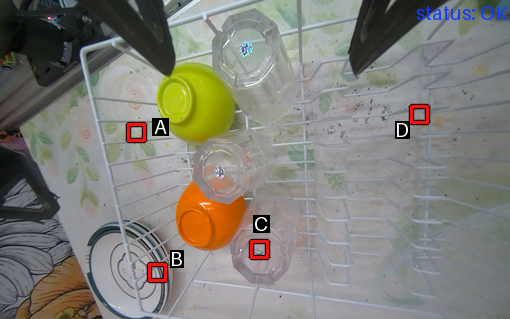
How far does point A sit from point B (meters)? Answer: 0.257 meters
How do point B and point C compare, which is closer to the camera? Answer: point C
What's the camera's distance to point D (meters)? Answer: 0.231 meters
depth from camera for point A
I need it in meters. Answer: 0.346 meters
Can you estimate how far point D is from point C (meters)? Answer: 0.255 meters
